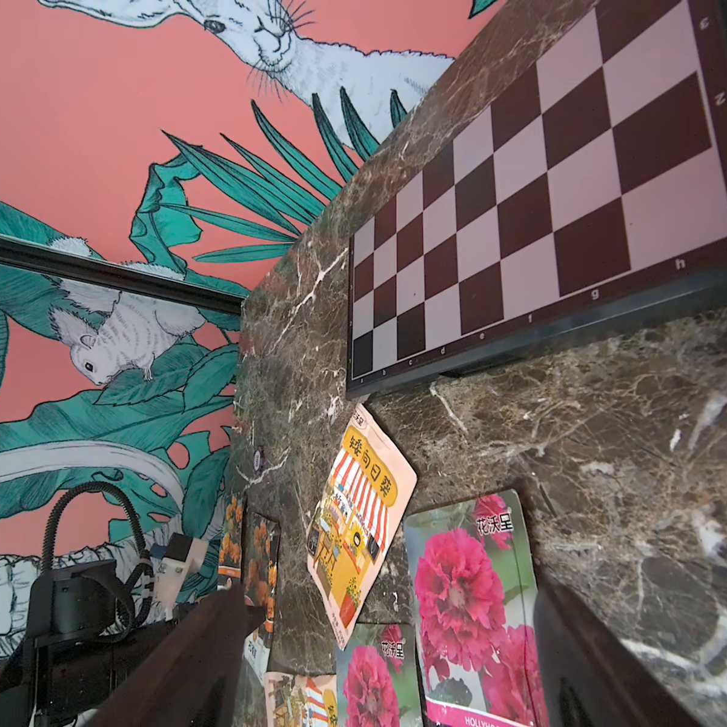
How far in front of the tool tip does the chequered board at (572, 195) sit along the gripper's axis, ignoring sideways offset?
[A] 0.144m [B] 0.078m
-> A
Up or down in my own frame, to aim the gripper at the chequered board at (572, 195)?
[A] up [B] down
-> A
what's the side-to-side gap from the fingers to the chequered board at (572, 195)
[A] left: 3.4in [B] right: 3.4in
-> B
